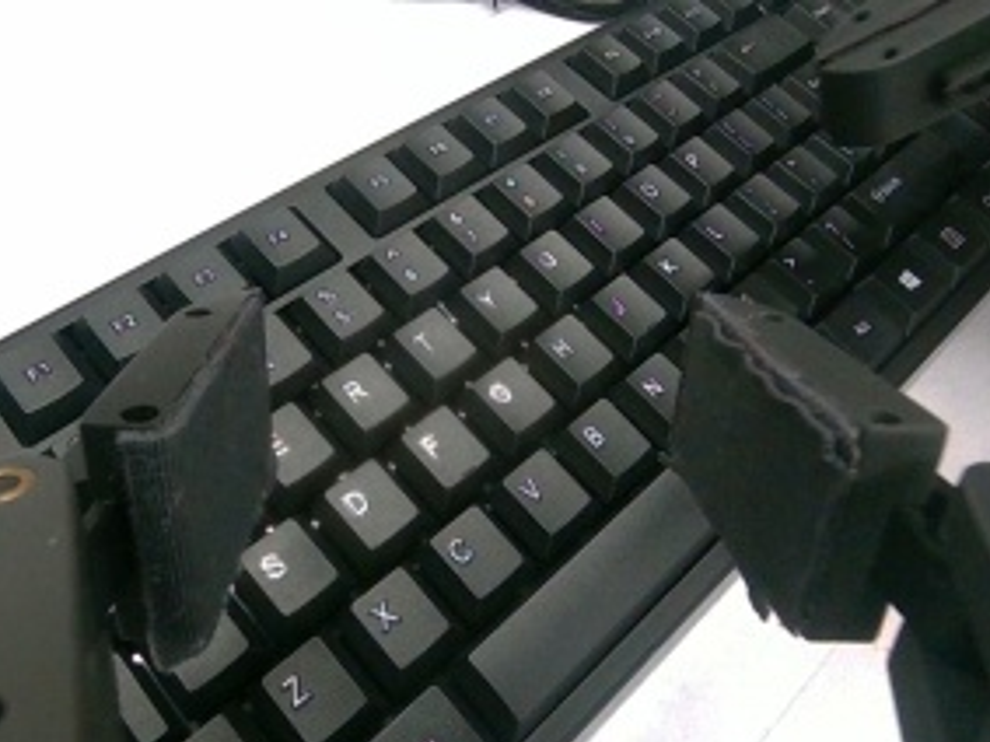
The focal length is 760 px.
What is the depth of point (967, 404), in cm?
19.8
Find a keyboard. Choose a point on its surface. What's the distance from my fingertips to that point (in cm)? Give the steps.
Where the fingertips would meet: at (457, 387), depth: about 10.8 cm
Keyboard: at (481, 267), depth: about 17.3 cm
Forward = object depth - fingertip depth = 17.3 - 10.8 = 6.5 cm
Right of the fingertips: about 0.8 cm
Down from the fingertips: about -3.0 cm
Distance = sqrt(forward^2 + right^2 + down^2) = sqrt(6.5^2 + 0.8^2 + (-3.0)^2) = 7.2 cm
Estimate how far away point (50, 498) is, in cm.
7.4
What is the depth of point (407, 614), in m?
0.133
